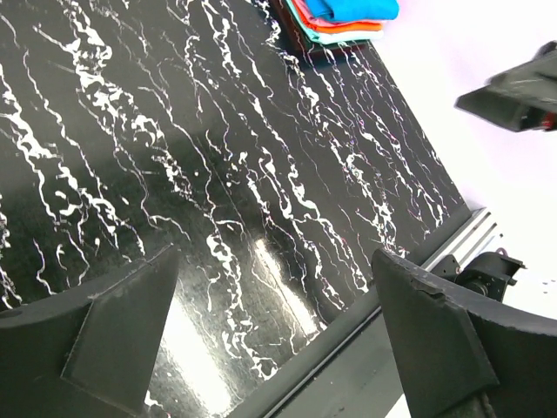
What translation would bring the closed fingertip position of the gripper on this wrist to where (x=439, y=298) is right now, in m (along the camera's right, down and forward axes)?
(0.045, 0.004, -0.057)

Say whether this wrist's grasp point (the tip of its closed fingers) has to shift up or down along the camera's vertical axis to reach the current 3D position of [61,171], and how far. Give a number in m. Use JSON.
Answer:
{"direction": "up", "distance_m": 0.068}

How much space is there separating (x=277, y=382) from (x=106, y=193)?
0.328 meters

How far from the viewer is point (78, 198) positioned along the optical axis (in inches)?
15.70

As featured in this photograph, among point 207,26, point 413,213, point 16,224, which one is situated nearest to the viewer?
point 16,224

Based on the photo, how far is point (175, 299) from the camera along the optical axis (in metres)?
0.418

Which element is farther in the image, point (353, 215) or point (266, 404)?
point (353, 215)

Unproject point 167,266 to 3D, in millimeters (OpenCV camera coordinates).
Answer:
(-45, 22, 135)

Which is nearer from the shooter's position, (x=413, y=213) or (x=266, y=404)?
(x=266, y=404)

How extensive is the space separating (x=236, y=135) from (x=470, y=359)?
1.610ft

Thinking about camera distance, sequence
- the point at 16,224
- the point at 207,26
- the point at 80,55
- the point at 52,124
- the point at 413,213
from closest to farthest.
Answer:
the point at 16,224 → the point at 52,124 → the point at 80,55 → the point at 207,26 → the point at 413,213

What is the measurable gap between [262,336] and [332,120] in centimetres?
40.5

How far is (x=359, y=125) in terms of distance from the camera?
0.674m

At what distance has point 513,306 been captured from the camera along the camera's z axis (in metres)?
0.483

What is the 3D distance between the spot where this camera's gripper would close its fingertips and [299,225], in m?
0.389

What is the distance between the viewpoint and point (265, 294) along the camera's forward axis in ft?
1.564

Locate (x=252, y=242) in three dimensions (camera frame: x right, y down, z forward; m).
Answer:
(-0.039, 0.044, 0.490)

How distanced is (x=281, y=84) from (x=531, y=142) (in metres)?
0.524

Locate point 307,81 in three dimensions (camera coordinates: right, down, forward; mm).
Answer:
(52, -247, 640)

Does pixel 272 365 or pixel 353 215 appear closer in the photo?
pixel 272 365

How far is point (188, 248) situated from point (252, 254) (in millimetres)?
92

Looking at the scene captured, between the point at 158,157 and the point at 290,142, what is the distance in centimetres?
22.1

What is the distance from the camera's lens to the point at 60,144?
406mm

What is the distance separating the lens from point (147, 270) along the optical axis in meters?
0.115

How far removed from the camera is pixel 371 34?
0.748 metres

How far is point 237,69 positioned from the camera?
568 millimetres

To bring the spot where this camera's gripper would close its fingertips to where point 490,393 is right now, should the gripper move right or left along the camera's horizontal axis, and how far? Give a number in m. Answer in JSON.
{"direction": "right", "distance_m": 0.045}
